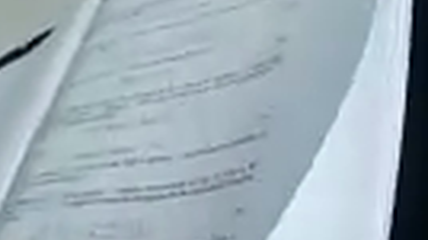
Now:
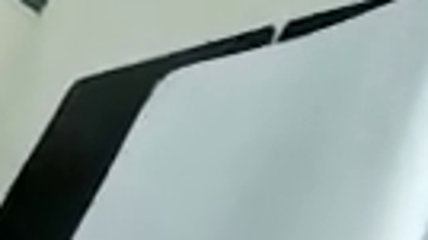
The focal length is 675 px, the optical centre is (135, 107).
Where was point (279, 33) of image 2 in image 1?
[18, 55]
